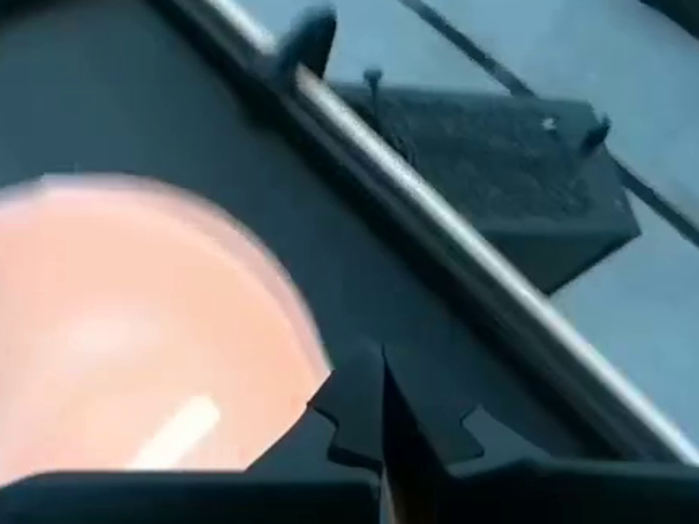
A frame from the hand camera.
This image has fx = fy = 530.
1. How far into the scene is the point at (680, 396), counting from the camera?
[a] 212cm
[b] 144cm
b
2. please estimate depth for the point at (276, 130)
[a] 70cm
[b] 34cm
b
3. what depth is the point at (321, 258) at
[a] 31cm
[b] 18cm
a
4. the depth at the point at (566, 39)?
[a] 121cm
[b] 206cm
b
